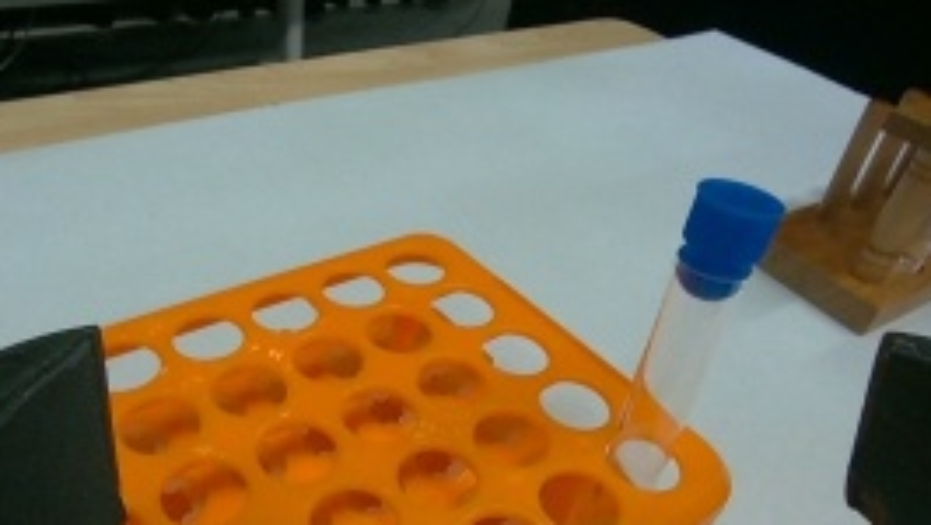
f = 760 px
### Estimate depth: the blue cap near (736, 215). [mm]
137 mm

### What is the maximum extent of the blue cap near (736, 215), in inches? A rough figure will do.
1 in

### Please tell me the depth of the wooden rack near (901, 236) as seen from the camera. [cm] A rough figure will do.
31 cm

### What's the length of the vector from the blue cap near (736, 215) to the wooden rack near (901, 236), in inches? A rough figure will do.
9 in

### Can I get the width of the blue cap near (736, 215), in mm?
14 mm

